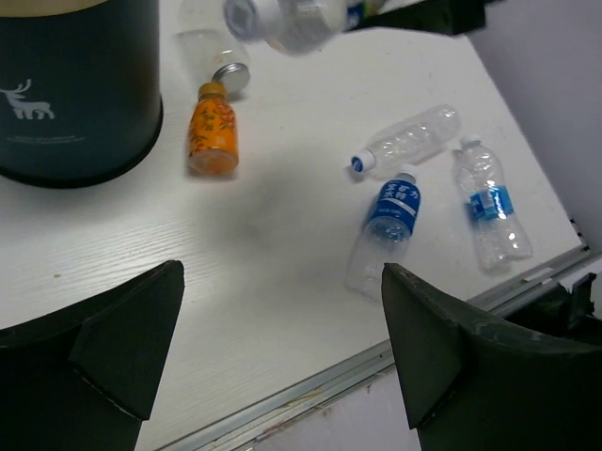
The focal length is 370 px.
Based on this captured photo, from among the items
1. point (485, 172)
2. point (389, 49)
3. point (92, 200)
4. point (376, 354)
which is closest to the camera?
point (92, 200)

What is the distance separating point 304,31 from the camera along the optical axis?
230 mm

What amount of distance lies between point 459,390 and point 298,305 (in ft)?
1.331

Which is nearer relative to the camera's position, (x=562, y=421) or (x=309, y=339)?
(x=562, y=421)

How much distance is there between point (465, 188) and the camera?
0.643 meters

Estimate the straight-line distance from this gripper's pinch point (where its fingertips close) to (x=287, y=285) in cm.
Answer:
33.6

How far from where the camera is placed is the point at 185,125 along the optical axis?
1.657ft

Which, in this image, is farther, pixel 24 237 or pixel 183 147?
pixel 183 147

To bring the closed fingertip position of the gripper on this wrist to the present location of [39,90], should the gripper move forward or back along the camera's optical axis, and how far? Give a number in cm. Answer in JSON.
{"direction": "forward", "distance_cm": 13.4}

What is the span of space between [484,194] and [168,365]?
1.724 ft

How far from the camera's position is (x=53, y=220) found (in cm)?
41.3

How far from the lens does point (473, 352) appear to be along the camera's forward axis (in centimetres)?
7.1

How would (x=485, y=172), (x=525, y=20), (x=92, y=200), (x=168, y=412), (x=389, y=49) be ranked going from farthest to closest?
(x=525, y=20) > (x=389, y=49) > (x=485, y=172) > (x=92, y=200) > (x=168, y=412)

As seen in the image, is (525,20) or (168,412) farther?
(525,20)

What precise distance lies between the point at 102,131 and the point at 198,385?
0.288 metres

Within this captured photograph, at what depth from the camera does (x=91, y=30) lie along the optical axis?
10.19 inches

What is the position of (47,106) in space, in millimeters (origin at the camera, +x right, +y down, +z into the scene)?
(-203, -101, 301)

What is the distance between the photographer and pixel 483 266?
1.980 ft

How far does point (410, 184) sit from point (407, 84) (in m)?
0.261

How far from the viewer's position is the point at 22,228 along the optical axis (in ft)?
1.312

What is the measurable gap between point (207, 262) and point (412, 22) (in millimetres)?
335

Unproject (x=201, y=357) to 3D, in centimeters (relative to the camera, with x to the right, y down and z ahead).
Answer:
(-10.5, 14.6, 41.9)

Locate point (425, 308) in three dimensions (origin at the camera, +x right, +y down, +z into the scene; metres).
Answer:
(0.035, 0.021, 0.097)

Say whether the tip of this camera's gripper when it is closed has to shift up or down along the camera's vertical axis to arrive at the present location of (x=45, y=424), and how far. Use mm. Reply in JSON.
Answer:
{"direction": "down", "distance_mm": 22}

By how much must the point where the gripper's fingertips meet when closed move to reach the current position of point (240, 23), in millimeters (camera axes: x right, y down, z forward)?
(-26, -138, 66)

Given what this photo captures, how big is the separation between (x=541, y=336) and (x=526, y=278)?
0.658 meters

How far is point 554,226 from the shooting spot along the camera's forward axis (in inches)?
27.32
